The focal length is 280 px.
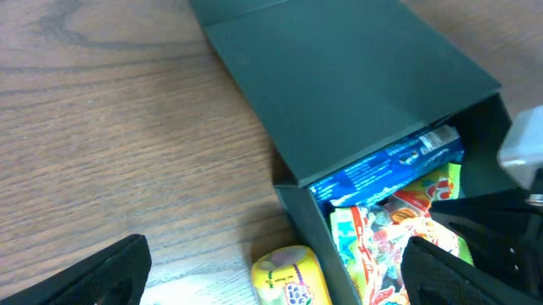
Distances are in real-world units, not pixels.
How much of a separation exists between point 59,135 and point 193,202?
0.121 meters

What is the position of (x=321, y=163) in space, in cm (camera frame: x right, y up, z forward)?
(3.1, -0.7, 18.0)

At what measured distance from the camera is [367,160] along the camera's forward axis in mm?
229

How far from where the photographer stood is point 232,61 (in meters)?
0.224

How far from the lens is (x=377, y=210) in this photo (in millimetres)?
233

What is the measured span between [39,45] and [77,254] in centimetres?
17.5

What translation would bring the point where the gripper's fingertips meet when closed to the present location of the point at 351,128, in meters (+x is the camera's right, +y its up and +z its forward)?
(0.056, 0.051, 0.101)

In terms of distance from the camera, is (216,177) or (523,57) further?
(523,57)

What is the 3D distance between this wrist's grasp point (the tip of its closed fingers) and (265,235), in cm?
16.4

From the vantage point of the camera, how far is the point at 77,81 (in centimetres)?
23.0

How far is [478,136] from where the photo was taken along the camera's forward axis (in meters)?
0.240

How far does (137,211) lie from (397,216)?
22.0 cm

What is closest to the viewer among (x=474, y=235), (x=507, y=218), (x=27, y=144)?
(x=507, y=218)

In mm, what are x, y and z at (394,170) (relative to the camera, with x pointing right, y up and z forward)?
(102, -15, 231)

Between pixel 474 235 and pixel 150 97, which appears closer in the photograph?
pixel 474 235

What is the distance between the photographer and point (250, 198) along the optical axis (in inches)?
10.02

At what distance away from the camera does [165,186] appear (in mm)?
238

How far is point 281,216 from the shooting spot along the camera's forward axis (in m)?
0.259

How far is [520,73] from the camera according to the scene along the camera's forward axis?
0.351 meters

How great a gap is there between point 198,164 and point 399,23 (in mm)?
233

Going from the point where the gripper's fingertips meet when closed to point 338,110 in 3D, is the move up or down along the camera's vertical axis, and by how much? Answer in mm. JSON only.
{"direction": "up", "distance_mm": 65}

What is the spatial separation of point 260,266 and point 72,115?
199 millimetres

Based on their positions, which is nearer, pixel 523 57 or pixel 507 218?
pixel 507 218

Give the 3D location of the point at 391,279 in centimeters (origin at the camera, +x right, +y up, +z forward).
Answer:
(9.5, -10.3, 22.2)

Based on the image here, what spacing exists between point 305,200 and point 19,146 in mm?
228

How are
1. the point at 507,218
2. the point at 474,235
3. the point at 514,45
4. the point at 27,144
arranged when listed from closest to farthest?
1. the point at 507,218
2. the point at 474,235
3. the point at 27,144
4. the point at 514,45

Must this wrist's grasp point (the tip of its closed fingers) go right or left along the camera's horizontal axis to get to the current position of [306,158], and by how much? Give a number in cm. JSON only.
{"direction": "right", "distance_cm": 2.2}
